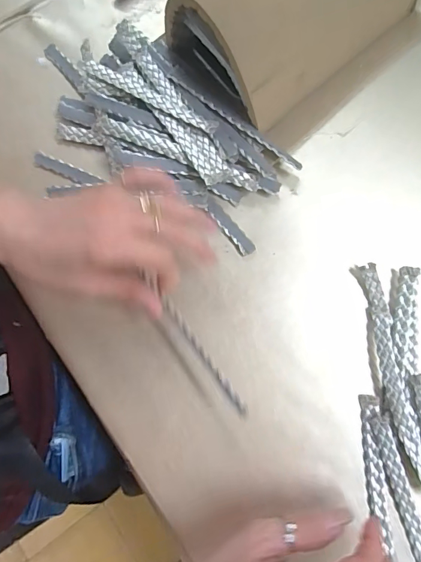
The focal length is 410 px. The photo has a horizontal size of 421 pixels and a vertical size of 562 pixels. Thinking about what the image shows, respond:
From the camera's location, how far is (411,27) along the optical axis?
327 millimetres

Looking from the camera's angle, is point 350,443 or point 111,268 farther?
point 350,443

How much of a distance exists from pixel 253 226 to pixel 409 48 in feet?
0.715

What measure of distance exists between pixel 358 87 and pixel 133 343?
0.960ft

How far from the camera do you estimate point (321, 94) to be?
1.092 ft

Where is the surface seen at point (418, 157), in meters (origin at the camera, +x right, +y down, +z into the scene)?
(0.184, -0.109, 0.339)

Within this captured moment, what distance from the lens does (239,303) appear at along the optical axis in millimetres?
340

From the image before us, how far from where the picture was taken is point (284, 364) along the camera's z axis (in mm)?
336

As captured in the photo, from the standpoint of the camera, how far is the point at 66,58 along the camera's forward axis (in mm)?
348

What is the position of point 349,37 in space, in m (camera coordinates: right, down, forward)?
(0.121, -0.212, 0.318)

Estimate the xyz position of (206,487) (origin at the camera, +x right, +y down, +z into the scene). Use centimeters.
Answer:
(-0.1, 14.7, 33.5)

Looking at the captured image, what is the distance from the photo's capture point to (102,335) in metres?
0.343

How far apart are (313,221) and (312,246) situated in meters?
0.022

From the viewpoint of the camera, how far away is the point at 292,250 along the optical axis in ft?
1.118

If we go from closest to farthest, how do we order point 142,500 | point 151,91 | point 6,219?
point 6,219 < point 151,91 < point 142,500

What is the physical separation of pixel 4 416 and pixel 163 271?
0.190 m

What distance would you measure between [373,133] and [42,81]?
306 mm

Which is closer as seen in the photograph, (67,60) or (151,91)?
(151,91)

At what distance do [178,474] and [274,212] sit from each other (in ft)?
0.706

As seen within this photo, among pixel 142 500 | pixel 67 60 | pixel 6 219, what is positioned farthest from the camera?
pixel 142 500

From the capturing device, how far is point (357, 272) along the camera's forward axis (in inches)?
13.20

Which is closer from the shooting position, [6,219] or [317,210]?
[6,219]

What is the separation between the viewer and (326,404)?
0.334m
